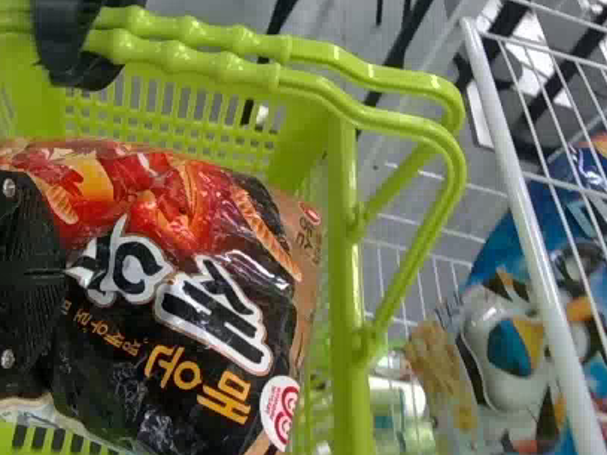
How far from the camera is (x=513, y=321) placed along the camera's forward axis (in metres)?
0.508

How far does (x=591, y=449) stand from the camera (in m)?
0.262

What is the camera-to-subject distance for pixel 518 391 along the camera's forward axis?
48.2 centimetres

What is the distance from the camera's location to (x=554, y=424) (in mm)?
452

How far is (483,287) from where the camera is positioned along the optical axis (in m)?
0.555

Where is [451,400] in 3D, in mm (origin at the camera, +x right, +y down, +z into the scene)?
(136, 161, 543)

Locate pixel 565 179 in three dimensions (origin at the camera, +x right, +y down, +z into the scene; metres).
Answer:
(0.220, -0.039, 0.512)

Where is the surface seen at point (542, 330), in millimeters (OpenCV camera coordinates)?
(194, 85, 486)

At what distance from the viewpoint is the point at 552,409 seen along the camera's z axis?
454 mm

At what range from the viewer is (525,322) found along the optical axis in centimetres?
49.9

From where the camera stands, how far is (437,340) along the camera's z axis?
578mm

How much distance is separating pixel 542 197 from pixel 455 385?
0.185m

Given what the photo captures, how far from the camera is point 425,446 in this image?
787 mm
